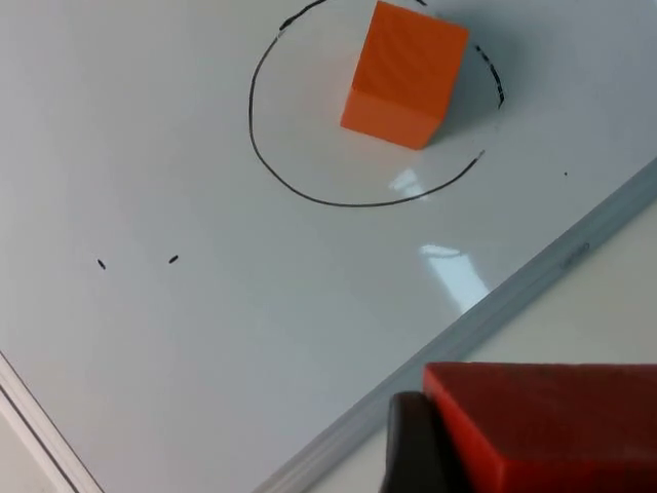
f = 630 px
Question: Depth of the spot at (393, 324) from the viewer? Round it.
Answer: About 35 centimeters.

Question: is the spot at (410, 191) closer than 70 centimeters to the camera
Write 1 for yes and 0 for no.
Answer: 1

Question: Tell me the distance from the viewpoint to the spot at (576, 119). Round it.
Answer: About 37 centimeters.

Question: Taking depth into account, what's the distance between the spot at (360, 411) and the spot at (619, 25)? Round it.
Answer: About 28 centimeters.

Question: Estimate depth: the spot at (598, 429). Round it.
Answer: About 9 centimeters.

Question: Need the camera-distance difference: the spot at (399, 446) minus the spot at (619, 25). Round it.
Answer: About -29 centimeters.

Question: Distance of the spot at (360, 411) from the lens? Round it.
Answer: About 34 centimeters.

